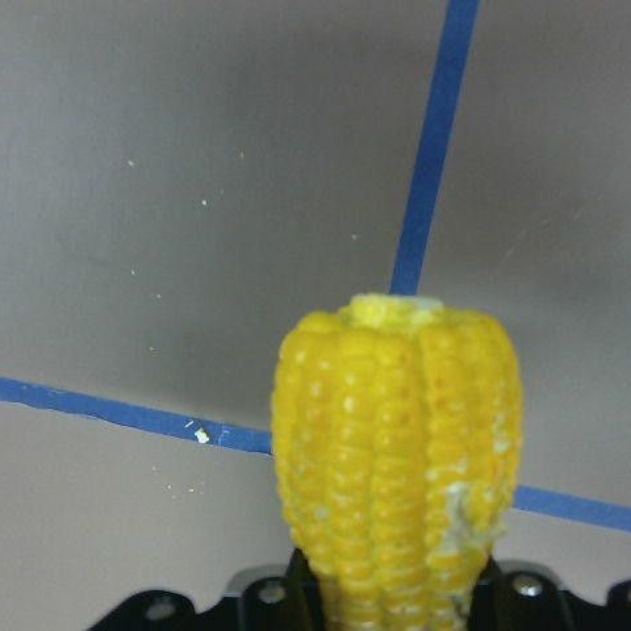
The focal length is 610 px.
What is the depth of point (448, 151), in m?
0.213
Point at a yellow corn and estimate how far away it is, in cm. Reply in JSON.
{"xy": [398, 397], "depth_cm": 10.8}
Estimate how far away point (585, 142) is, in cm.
20.9
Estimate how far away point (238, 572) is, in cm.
25.5
